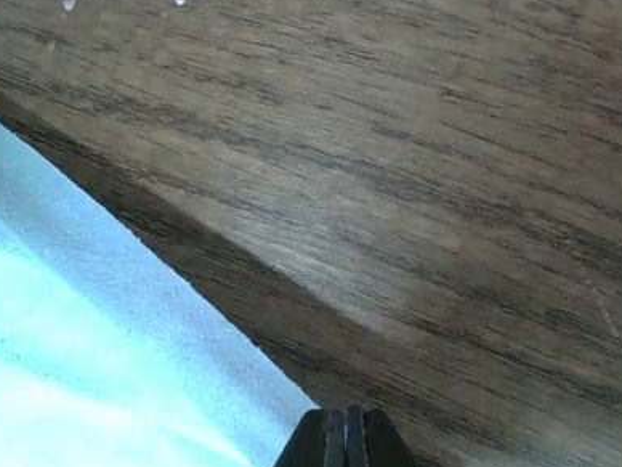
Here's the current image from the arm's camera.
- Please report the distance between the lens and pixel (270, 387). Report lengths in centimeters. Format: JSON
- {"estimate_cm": 12.3}
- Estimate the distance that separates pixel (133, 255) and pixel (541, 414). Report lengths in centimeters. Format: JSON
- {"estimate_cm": 8.3}
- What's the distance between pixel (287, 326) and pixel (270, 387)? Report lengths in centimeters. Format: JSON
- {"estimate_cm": 1.3}
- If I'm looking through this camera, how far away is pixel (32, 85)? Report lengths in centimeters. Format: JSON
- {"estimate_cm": 12.7}
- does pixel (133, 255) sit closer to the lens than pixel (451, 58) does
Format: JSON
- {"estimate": false}
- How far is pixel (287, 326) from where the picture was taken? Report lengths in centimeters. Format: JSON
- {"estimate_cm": 12.0}
